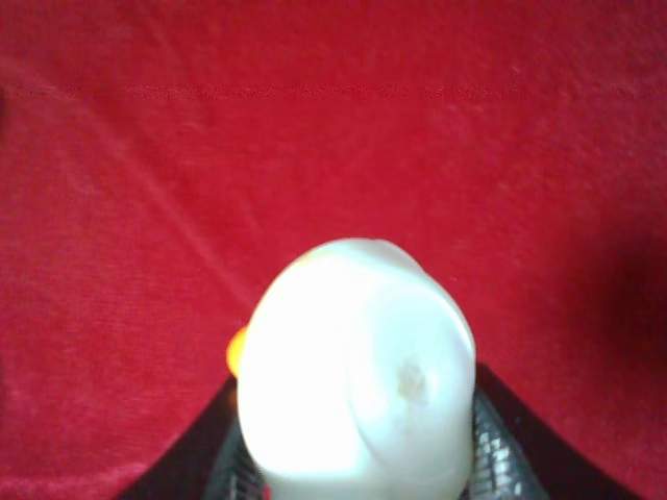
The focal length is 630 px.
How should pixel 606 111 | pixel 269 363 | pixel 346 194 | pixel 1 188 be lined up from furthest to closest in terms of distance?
pixel 1 188 > pixel 346 194 > pixel 606 111 > pixel 269 363

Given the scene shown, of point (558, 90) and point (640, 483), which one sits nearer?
point (558, 90)

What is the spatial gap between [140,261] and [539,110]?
0.183 meters

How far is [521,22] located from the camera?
0.778 feet

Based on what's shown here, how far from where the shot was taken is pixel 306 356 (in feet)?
0.290

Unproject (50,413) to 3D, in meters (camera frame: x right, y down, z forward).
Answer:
(-0.143, 0.081, 0.321)

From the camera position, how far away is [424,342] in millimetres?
95

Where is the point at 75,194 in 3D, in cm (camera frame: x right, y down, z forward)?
(-11.6, -2.5, 28.6)

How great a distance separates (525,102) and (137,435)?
0.779 feet

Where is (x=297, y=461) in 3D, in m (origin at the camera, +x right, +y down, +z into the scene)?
(-0.005, 0.028, 0.085)

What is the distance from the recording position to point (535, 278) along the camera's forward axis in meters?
0.263

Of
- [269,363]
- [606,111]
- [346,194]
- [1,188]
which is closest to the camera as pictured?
[269,363]

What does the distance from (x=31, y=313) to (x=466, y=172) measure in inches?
8.40

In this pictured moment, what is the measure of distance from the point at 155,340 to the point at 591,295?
19.4cm

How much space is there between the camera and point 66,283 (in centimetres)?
29.9

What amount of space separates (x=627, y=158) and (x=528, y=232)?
45 millimetres

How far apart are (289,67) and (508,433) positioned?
0.662 feet

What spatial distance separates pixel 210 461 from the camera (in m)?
0.078

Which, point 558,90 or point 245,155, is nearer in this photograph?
point 558,90

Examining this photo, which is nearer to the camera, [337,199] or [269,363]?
[269,363]

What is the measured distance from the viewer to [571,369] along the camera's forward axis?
0.889ft

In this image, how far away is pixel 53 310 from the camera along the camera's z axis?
304 millimetres

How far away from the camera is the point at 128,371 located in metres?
0.307
